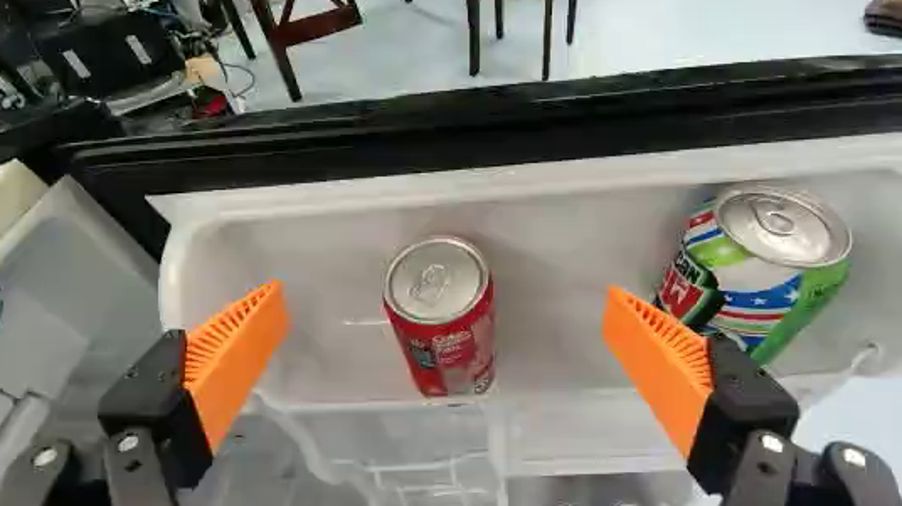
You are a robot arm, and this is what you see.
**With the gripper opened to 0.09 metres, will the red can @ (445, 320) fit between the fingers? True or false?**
True.

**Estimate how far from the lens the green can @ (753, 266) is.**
Around 0.174 metres.

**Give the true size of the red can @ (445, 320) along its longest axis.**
Around 0.094 metres.

